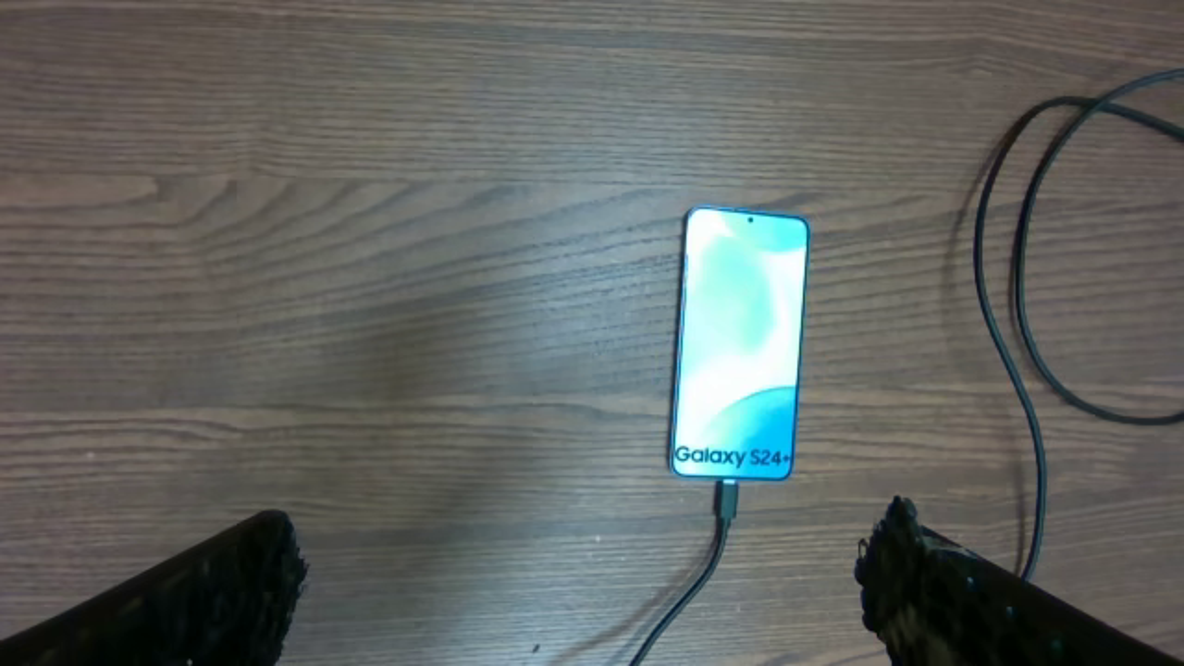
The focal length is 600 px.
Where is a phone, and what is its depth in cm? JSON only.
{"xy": [746, 246], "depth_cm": 35.2}
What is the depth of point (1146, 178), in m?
0.402
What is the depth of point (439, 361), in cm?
33.6
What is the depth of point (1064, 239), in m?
0.393
